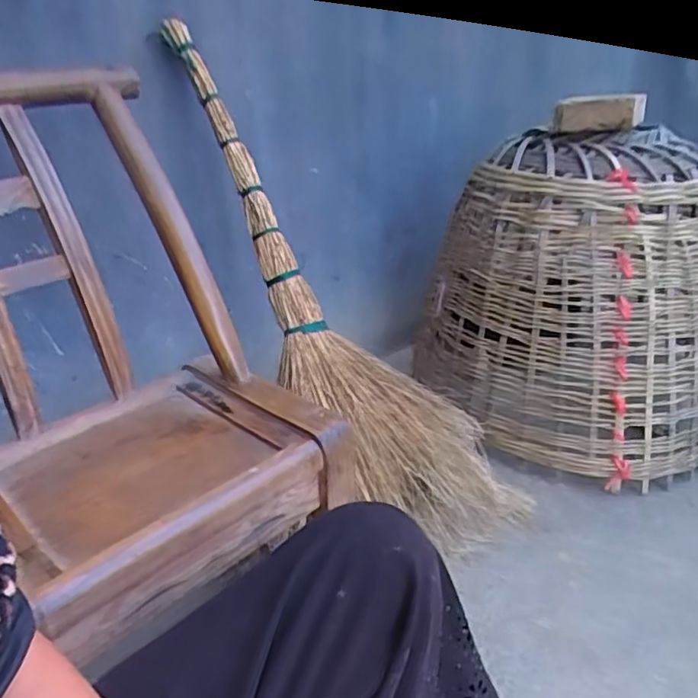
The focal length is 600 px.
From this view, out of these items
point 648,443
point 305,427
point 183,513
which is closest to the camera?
point 183,513

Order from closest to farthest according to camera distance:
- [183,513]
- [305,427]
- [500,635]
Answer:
[183,513]
[305,427]
[500,635]

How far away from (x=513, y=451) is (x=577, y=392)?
0.530 feet

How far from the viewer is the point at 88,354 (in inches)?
40.89

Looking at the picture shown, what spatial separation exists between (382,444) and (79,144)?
663 millimetres

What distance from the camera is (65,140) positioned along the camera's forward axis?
3.105ft

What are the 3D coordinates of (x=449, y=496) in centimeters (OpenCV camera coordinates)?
(16.0, 23.3, 95.4)

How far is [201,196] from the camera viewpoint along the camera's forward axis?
1.07 meters

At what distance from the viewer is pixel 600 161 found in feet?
3.57

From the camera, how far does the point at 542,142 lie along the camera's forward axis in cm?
115.5

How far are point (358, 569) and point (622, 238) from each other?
85.6 cm

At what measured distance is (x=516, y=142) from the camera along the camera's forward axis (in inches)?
48.12

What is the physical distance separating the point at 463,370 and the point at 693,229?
1.524 ft

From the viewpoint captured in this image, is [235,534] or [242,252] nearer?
[235,534]

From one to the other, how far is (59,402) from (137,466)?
52.1 centimetres

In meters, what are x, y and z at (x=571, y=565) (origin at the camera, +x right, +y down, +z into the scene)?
(0.341, 0.332, 0.927)

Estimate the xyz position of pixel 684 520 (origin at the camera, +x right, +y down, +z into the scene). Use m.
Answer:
(0.550, 0.282, 0.988)

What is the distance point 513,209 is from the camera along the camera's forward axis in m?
1.10

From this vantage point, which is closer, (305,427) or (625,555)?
(305,427)

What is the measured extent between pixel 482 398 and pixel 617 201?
423 millimetres

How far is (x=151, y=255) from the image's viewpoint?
3.317ft

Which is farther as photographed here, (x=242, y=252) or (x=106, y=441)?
(x=242, y=252)

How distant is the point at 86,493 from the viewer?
0.60 metres
